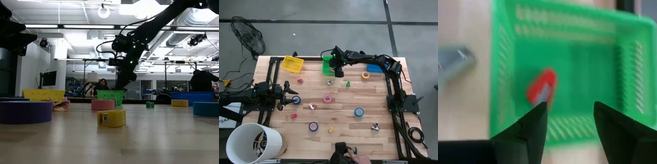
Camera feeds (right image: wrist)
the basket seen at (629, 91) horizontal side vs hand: Right
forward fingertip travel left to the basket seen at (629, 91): 6 cm
